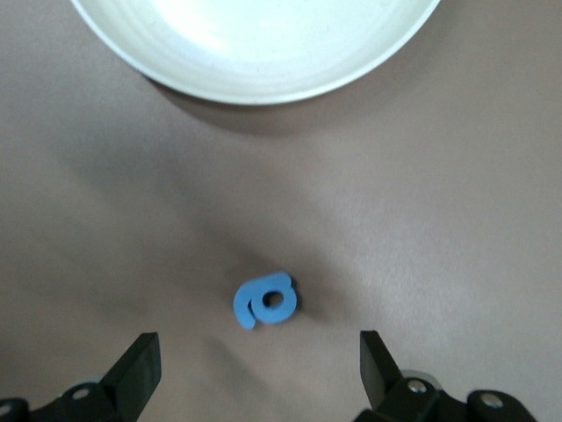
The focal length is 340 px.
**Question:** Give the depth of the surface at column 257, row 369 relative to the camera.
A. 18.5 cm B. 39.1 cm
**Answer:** A.

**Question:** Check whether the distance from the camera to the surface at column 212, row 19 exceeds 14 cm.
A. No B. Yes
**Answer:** B.

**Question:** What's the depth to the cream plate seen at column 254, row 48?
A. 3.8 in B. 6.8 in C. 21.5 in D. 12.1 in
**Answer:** B.

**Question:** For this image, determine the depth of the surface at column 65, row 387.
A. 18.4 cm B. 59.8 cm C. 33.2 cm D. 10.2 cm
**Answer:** A.

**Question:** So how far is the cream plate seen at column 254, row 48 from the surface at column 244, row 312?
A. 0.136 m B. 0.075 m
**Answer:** A.

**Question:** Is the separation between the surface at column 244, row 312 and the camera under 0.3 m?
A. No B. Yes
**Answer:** B.

